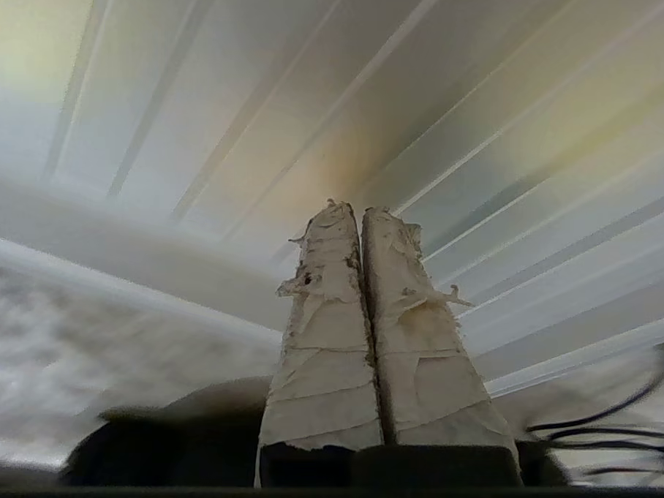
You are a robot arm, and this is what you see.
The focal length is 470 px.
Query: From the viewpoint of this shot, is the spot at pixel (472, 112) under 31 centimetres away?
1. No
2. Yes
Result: 2
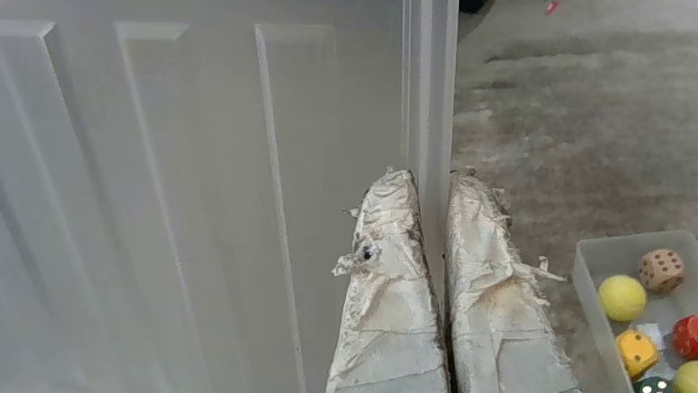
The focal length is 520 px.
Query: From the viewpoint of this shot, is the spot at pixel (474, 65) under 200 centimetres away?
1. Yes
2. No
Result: 1
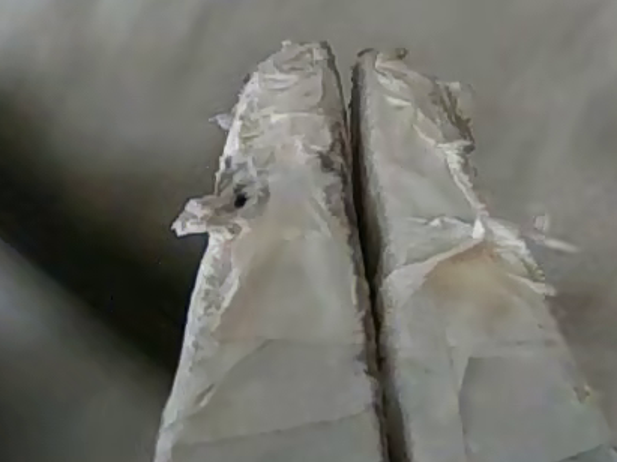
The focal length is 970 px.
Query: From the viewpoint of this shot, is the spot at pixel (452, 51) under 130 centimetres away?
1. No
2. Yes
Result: 2
